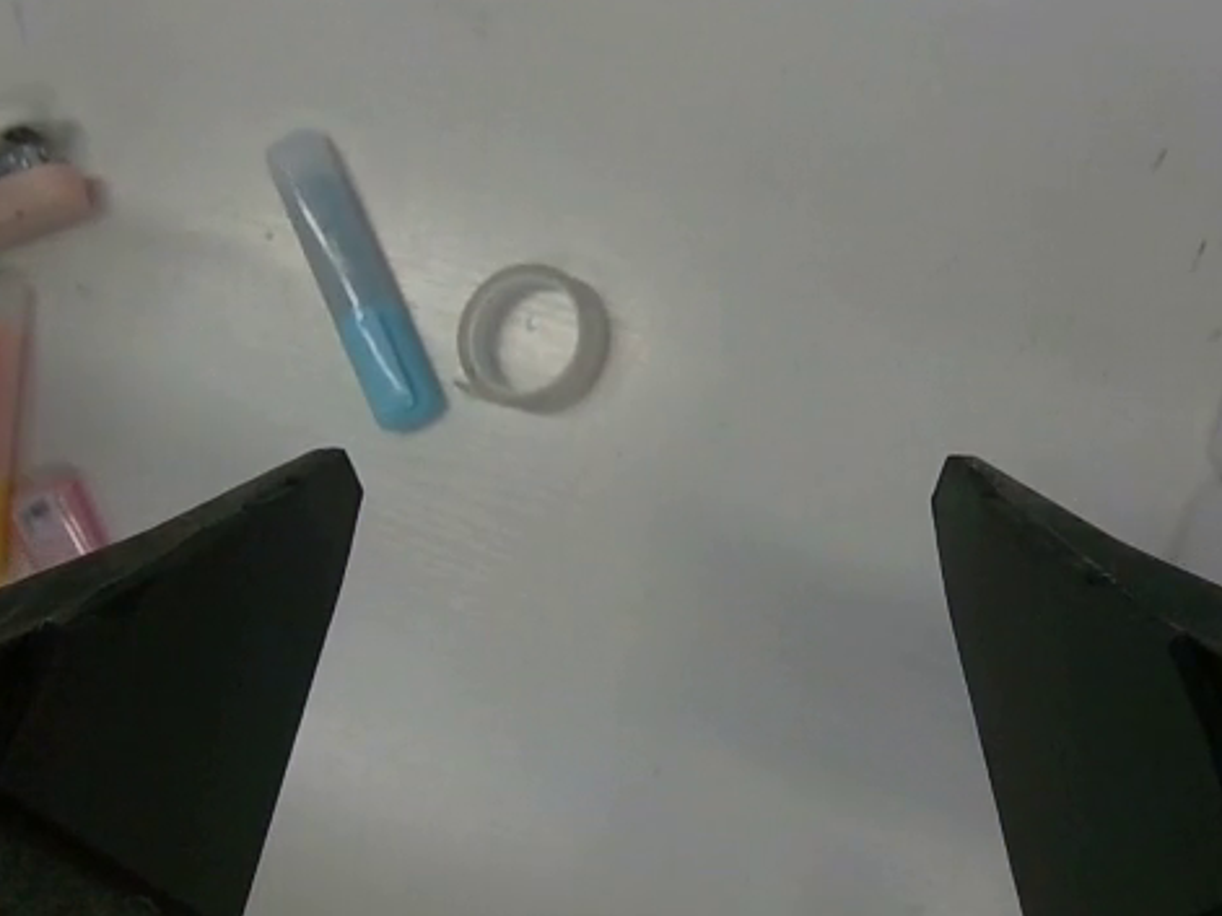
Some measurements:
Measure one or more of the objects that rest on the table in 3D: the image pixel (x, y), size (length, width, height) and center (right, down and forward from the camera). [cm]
- blue tube: [382, 346]; [11.9, 2.6, 1.5]; [-9.3, -6.6, 37.8] cm

